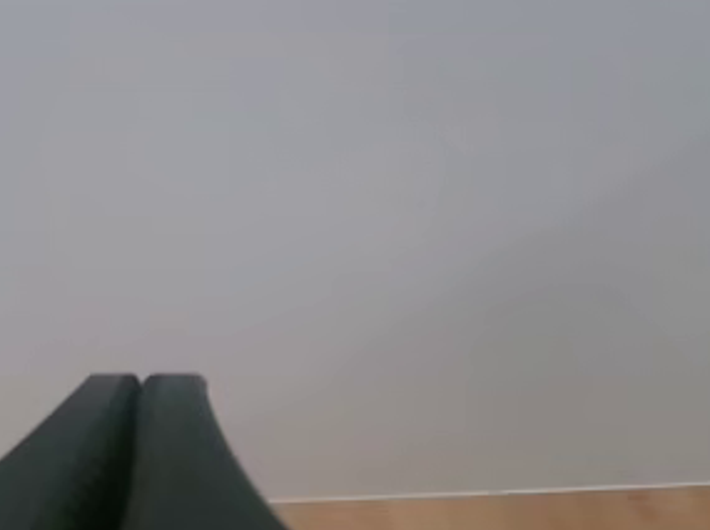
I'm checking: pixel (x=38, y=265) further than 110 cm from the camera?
No
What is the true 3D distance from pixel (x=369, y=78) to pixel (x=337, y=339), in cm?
14.4
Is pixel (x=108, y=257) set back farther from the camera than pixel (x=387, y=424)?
No
